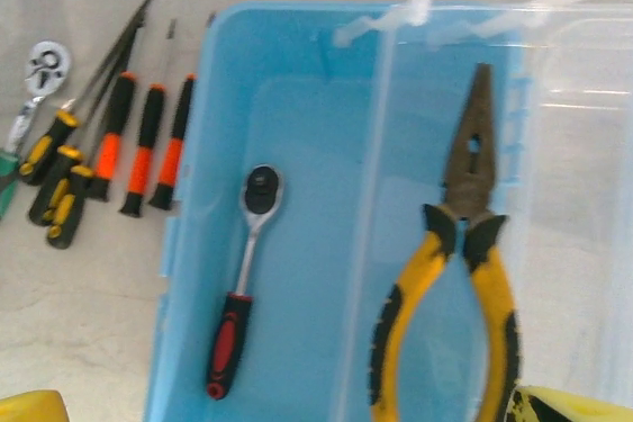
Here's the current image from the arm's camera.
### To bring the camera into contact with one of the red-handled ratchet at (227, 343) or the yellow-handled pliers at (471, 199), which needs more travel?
The red-handled ratchet.

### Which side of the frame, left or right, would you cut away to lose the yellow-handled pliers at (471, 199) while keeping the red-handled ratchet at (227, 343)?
Right.

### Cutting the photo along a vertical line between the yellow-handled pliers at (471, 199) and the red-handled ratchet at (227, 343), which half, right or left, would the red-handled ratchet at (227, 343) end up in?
Left.

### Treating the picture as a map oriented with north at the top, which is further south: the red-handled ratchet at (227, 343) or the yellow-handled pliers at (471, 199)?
The red-handled ratchet.

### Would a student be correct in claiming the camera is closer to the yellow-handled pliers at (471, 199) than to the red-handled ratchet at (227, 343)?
Yes.

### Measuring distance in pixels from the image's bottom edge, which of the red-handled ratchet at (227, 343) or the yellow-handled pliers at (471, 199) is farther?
The yellow-handled pliers.

